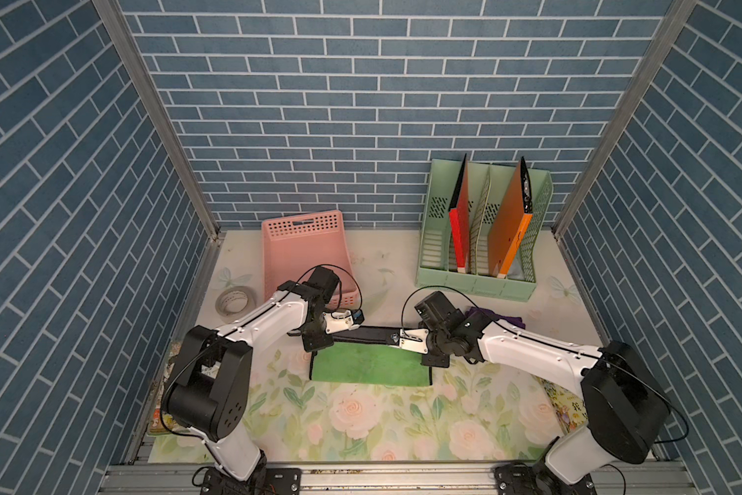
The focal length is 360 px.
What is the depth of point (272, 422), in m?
0.842
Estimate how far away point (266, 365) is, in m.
0.918
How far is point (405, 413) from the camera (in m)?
0.853
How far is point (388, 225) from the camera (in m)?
1.251
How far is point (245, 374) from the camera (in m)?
0.482
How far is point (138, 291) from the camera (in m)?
0.872
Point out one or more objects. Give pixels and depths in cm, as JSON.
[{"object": "orange folder", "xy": [505, 241], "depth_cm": 93.5}]
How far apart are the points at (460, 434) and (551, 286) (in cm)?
54.1
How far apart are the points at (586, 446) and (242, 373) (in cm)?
51.0
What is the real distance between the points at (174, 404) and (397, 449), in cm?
51.3
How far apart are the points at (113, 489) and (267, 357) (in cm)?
39.8
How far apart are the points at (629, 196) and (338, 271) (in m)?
0.774
